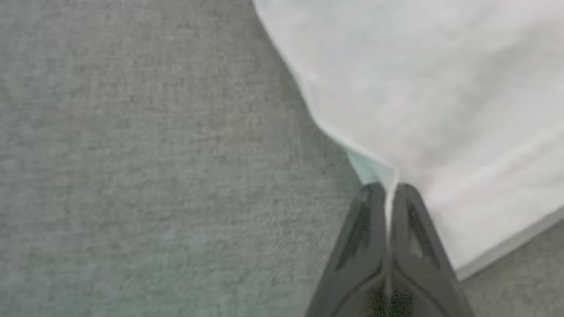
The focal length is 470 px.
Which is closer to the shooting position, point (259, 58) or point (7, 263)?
point (7, 263)

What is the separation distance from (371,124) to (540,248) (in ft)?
0.156

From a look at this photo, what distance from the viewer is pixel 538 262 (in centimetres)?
9.0

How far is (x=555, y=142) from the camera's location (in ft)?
0.317

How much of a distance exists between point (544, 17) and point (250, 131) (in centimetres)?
8.2

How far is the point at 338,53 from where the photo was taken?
4.73 inches

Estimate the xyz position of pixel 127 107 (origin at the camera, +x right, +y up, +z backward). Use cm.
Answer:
(-3.4, 1.2, -11.6)

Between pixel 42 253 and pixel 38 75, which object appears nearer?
pixel 42 253

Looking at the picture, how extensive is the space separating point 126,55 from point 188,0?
25 mm

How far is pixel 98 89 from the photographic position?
0.391 ft

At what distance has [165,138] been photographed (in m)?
0.111

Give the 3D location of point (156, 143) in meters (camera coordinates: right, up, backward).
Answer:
(-0.027, 0.003, -0.110)

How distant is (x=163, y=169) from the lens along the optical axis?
106mm

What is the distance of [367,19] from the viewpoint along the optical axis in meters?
0.123

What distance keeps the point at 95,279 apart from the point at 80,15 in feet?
0.242

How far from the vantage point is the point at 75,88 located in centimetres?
12.0

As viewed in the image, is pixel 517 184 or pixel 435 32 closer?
pixel 517 184
